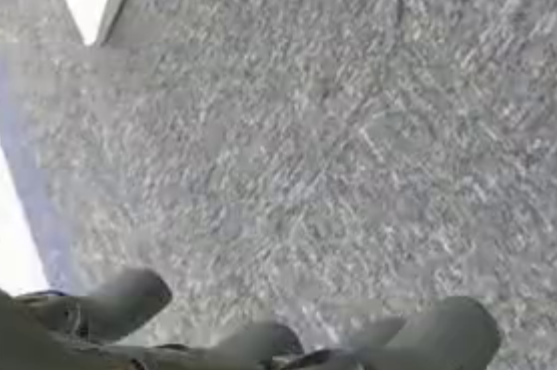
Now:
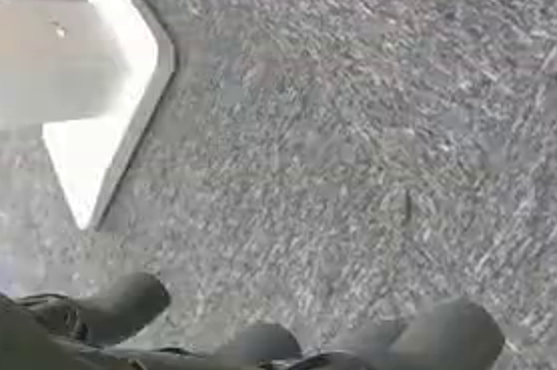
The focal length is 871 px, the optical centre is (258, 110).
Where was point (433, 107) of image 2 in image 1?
out of view
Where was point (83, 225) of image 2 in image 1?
[90, 41]
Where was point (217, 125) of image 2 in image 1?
out of view
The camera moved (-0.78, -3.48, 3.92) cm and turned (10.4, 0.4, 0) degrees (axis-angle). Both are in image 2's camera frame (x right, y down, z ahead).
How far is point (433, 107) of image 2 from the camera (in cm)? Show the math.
In image 1: out of view, so can't triangulate
Estimated depth ≈ 81.1 cm
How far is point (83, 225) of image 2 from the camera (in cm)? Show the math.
In image 1: (90, 41)
Lens distortion: small
Without the rotation = (90, 41) rotated by (-10.4, -0.4, 0) degrees = (83, 200)
Parallax in y = 200 - 225 = -25 px
Pixels from centre = 200 - 110 = 90 px
Depth = (focal length * move down - pixels from centre * move ahead) / parallax = (871 * (-3.48) - 90 * 3.92) / (-25) = (-3031.08 - 352.8) / (-25) = -3383.88 / (-25) = 135.4 cm
